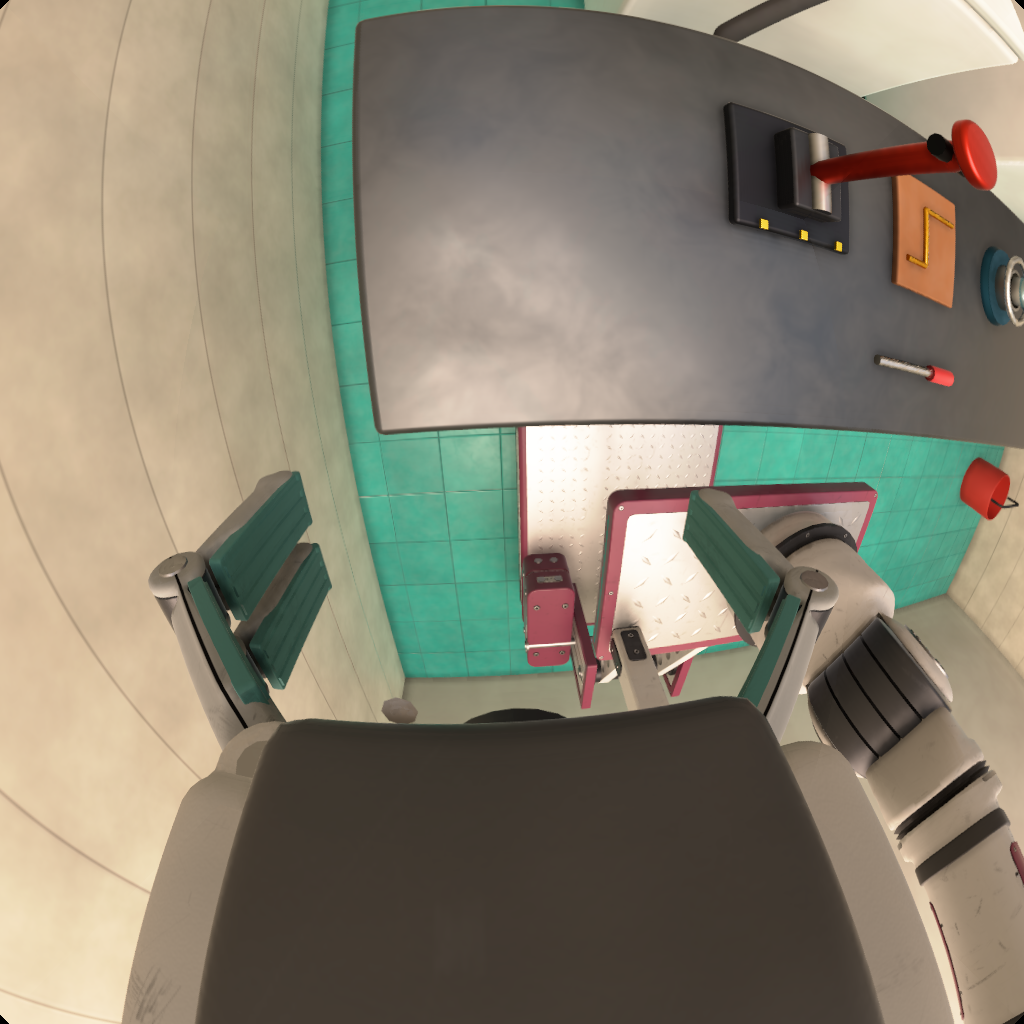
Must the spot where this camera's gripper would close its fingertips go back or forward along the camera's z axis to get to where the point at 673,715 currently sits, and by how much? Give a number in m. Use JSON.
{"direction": "back", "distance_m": 0.111}

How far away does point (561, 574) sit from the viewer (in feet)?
3.548

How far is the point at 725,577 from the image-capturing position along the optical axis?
110 mm

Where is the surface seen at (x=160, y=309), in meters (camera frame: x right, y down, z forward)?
(-0.473, -0.273, 0.401)

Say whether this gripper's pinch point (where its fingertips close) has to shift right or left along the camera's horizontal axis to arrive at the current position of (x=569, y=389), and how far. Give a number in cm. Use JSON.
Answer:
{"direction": "right", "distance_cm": 5.1}

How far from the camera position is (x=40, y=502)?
0.238m

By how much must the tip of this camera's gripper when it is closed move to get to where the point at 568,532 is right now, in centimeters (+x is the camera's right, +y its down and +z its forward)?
(15.4, 5.1, 101.0)

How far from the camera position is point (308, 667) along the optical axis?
0.854 meters

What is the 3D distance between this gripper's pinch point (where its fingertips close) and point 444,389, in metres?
0.243

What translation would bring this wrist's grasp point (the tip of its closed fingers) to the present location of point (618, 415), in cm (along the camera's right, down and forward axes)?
(9.6, -8.8, 23.1)

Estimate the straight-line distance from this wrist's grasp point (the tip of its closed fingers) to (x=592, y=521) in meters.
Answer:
1.021

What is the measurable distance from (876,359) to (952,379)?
0.157m

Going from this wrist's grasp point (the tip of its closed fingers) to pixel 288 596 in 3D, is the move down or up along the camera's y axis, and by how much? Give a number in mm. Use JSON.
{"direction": "down", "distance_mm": 20}

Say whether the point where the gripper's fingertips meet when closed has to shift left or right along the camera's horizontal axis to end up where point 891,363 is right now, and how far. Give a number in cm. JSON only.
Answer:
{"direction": "right", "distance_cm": 41.9}

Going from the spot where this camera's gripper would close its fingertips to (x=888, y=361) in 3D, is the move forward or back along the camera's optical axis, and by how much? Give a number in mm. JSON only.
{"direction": "forward", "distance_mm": 191}

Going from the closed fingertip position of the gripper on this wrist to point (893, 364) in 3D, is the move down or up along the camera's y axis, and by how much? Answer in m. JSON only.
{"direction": "up", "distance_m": 0.166}

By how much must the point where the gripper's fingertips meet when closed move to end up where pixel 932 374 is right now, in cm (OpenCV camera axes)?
(50.8, -16.9, 19.1)

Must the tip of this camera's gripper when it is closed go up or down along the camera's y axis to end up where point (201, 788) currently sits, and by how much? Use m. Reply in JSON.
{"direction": "down", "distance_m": 0.028}
